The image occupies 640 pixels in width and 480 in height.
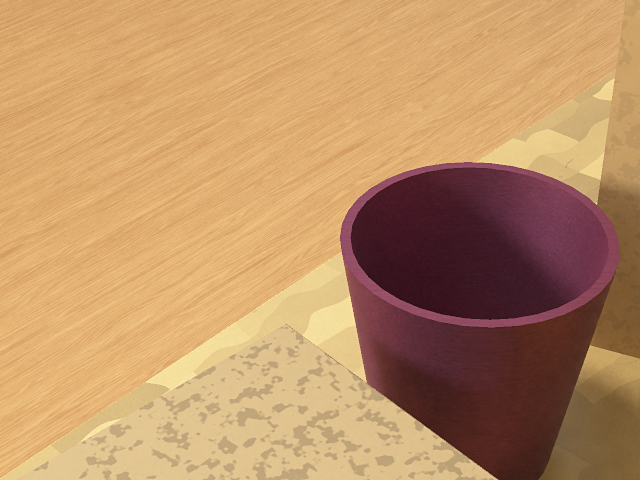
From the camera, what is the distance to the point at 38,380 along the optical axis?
1465mm

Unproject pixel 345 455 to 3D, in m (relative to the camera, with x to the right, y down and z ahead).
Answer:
(0.006, 0.050, 0.290)

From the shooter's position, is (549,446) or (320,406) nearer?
(320,406)

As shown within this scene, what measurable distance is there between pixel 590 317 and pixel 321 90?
1.705m

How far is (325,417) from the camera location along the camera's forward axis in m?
0.300

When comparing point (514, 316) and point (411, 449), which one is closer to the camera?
point (411, 449)

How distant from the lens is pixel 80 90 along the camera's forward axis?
2026mm

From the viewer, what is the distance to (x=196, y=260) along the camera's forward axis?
1649 millimetres

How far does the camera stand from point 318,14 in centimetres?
223.5

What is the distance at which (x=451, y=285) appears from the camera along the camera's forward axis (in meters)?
0.391

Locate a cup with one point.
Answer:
[479, 271]

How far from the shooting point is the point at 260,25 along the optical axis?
220.4cm

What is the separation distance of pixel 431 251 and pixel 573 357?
6.5 cm

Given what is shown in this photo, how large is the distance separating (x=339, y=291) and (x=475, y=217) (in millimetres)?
88

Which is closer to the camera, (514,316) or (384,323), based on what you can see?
(384,323)

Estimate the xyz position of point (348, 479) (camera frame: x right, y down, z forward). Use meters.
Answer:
(0.007, 0.055, 0.283)

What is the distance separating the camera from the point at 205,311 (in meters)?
1.563

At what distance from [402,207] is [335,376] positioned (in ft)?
0.256
